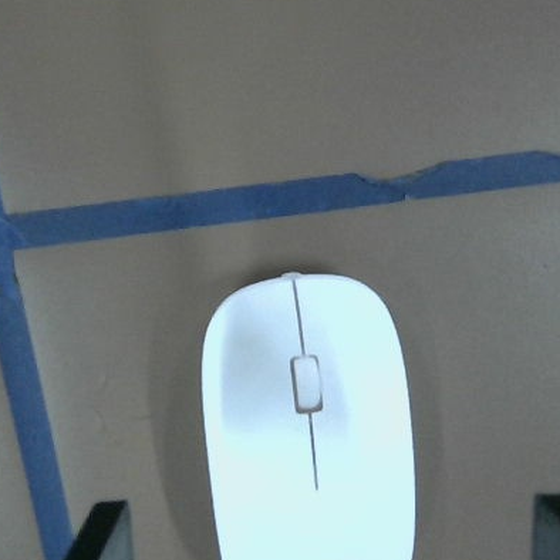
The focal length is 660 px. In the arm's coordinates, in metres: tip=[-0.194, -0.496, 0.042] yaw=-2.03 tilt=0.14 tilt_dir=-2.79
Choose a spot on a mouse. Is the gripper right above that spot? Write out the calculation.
Mouse: pixel (302, 373)
Spot straight below the gripper: (313, 467)
Offset right in the image ≈ -0.002 m
Offset up in the image ≈ 0.027 m
Image right, in the arm's axes = (cos(yaw), sin(yaw)) = (cos(-2.03), sin(-2.03)) = (-0.443, -0.896)
Image up, in the arm's axes = (-sin(yaw), cos(yaw)) = (0.896, -0.443)
Move = offset right × image right + offset up × image up = -0.002 × (-0.443, -0.896) + 0.027 × (0.896, -0.443) = (0.025, -0.010) m
New position = tip + move = (-0.194, -0.496) + (0.025, -0.010) = (-0.169, -0.506) m
Distance to move = √(0.025² + (-0.010)²) = 0.027 m
Lined up (within 0.02 m)? 0.027 ≥ 0.02, so no
